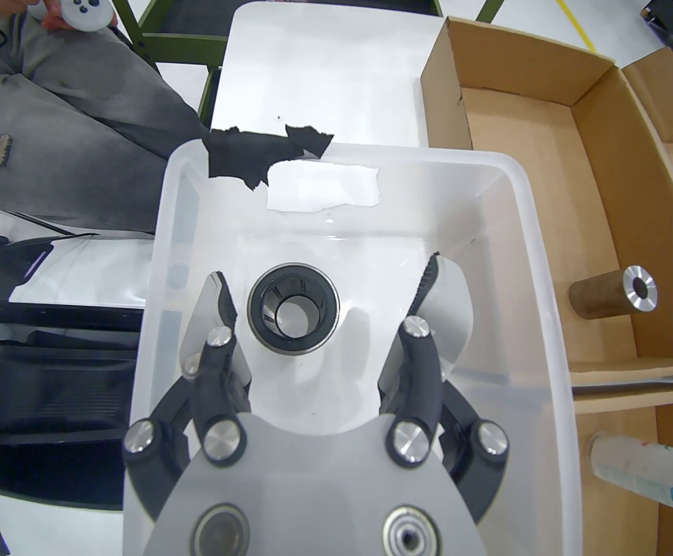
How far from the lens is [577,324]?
217 mm

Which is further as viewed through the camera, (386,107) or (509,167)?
(386,107)

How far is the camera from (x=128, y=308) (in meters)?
0.42

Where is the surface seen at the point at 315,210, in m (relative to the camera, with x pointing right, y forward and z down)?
(-0.011, 0.193, -0.043)

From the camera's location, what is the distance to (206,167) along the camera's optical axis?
0.14 metres

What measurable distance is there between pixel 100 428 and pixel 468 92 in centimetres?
78.6

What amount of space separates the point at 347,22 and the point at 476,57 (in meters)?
0.17

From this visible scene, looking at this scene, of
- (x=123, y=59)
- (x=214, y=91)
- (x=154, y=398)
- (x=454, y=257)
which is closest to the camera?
(x=154, y=398)

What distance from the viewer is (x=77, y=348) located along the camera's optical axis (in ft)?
1.46

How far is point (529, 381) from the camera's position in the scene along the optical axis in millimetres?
123

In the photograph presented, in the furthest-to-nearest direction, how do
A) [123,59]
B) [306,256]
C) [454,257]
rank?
[123,59] → [306,256] → [454,257]

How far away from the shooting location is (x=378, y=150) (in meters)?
0.14

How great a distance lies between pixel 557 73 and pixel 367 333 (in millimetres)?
363

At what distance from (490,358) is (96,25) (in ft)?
2.04

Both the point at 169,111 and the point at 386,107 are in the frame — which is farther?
the point at 169,111

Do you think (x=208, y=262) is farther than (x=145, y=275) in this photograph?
No

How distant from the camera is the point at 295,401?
0.19 meters

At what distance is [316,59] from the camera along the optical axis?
0.945 ft

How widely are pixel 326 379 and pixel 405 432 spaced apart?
0.486ft

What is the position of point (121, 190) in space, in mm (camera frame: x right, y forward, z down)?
(-349, 409, -129)

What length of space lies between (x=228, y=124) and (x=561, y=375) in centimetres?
32.7

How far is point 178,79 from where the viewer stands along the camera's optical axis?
776 mm

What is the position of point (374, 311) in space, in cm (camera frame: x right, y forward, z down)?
(3.8, 21.3, 3.8)
